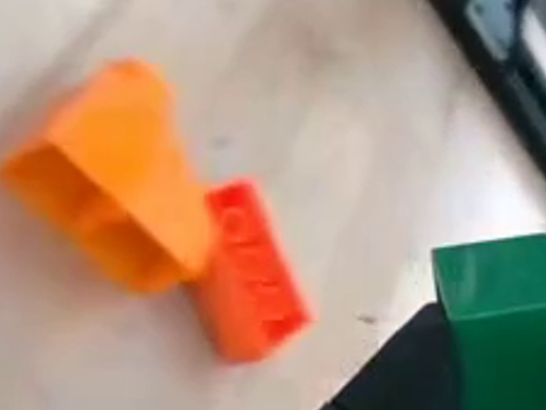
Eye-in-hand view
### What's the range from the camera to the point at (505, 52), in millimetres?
Close to 565 millimetres.

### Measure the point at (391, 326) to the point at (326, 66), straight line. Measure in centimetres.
Straight line: 14.0 centimetres.

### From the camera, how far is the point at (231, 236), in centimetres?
About 30.3 centimetres from the camera.

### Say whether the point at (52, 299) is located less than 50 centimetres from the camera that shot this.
Yes.

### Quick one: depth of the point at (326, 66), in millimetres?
Estimated at 421 millimetres.

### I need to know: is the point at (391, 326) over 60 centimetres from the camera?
No.

